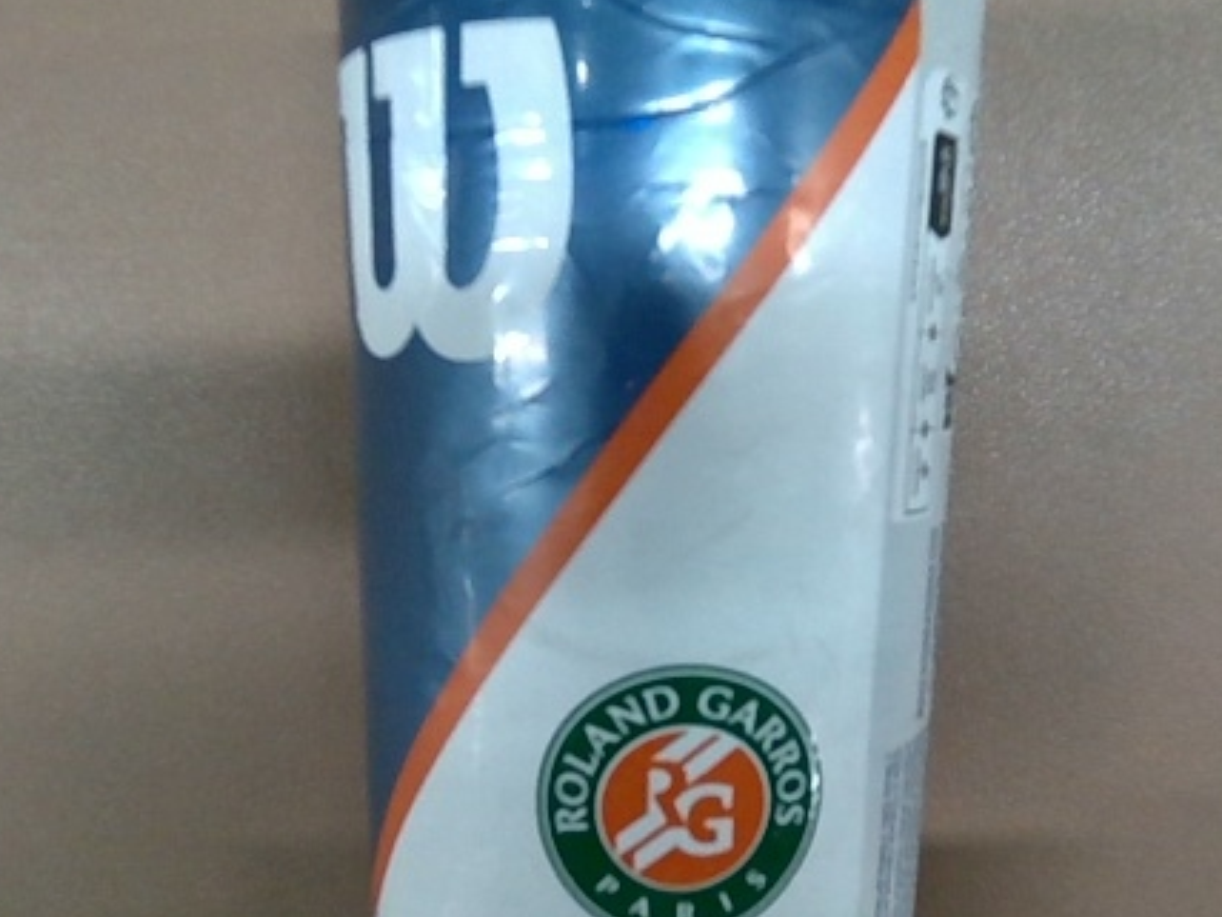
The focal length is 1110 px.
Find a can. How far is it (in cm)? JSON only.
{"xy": [652, 635], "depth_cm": 10.9}
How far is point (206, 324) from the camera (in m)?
0.17
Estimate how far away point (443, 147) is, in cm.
10.2
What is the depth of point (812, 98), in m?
0.10
